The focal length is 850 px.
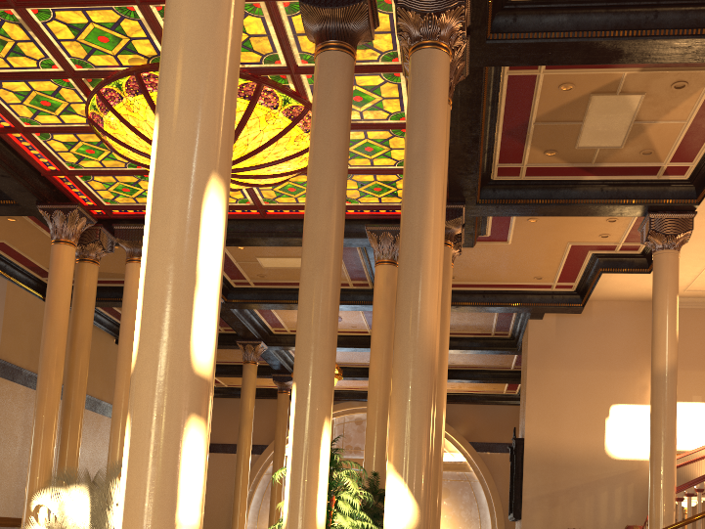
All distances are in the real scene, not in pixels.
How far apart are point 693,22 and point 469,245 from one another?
5.89m

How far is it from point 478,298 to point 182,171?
1371 centimetres

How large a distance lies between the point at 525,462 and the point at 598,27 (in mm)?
10403

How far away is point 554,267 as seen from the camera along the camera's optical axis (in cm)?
1553

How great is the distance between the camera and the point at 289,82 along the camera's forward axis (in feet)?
33.0

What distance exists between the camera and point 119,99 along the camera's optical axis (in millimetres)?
10158

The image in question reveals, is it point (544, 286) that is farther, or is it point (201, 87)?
point (544, 286)

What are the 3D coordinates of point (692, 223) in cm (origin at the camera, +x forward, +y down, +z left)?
(1205, -55, -470)

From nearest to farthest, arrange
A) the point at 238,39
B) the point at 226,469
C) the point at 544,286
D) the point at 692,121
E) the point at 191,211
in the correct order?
the point at 191,211, the point at 238,39, the point at 692,121, the point at 544,286, the point at 226,469

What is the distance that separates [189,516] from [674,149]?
9273 millimetres

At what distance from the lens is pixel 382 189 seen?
12638 millimetres

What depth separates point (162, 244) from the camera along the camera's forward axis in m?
3.66

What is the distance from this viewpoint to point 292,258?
15.8 metres

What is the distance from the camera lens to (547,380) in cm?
1729

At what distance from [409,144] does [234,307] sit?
11038 millimetres

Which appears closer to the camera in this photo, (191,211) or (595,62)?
(191,211)

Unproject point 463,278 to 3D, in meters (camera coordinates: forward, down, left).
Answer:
(16.36, 0.27, -2.11)

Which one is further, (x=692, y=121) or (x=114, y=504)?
(x=114, y=504)

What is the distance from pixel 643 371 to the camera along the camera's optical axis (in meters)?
17.1

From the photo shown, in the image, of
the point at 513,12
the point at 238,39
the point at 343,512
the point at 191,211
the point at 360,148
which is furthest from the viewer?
the point at 360,148

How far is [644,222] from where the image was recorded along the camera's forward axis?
12369 millimetres

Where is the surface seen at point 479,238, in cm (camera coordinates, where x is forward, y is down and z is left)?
(1434, -41, -208)

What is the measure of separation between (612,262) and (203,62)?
39.3 feet
